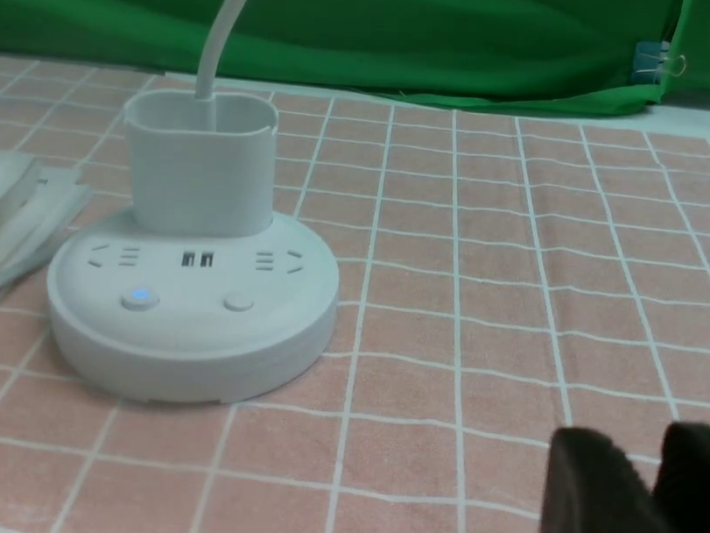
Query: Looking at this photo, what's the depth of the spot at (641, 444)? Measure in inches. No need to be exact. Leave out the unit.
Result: 14
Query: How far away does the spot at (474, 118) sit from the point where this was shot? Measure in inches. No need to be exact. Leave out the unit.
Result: 24
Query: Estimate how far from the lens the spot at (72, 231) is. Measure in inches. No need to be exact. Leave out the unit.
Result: 17
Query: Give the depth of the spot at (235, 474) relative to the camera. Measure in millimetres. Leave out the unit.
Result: 307
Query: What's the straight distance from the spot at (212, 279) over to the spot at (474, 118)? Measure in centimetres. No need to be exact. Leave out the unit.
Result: 33
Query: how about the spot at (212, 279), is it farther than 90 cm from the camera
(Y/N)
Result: N.
